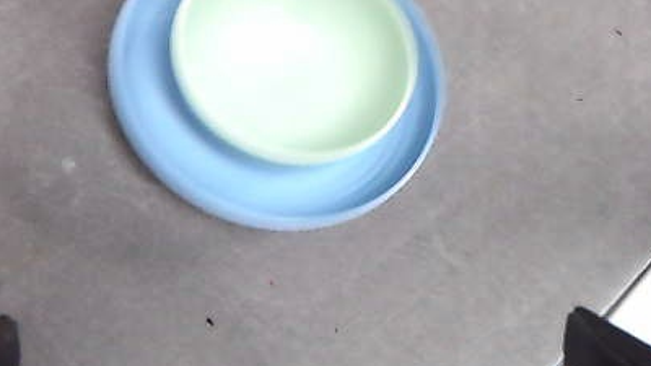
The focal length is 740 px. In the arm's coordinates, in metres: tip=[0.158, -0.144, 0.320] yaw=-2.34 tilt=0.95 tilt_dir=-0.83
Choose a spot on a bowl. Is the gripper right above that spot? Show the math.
Bowl: at (292, 52)
Spot straight below the gripper: below the image
Error right in the image ≈ 0.018 m
Error up in the image ≈ 0.283 m
Image right, in the arm's axes = (cos(yaw), sin(yaw)) = (cos(-2.34), sin(-2.34)) = (-0.696, -0.718)
Image up, in the arm's axes = (-sin(yaw), cos(yaw)) = (0.718, -0.696)
Move = error right × image right + error up × image up = 0.018 × (-0.696, -0.718) + 0.283 × (0.718, -0.696) = (0.191, -0.210) m
New position = tip + move = (0.158, -0.144) + (0.191, -0.210) = (0.349, -0.354) m
Length of the move = √(0.191² + (-0.210)²) = 0.284 m
Lined up (within 0.02 m)? 0.284 ≥ 0.02, so no
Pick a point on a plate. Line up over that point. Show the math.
Plate: at (251, 191)
Spot straight below the gripper: below the image
Error right in the image ≈ -0.006 m
Error up in the image ≈ 0.183 m
Image right, in the arm's axes = (cos(yaw), sin(yaw)) = (cos(-2.34), sin(-2.34)) = (-0.696, -0.718)
Image up, in the arm's axes = (-sin(yaw), cos(yaw)) = (0.718, -0.696)
Move = error right × image right + error up × image up = -0.006 × (-0.696, -0.718) + 0.183 × (0.718, -0.696) = (0.136, -0.123) m
New position = tip + move = (0.158, -0.144) + (0.136, -0.123) = (0.294, -0.267) m
Length of the move = √(0.136² + (-0.123)²) = 0.183 m
Lined up before moving (within 0.02 m)? 0.183 ≥ 0.02, so no
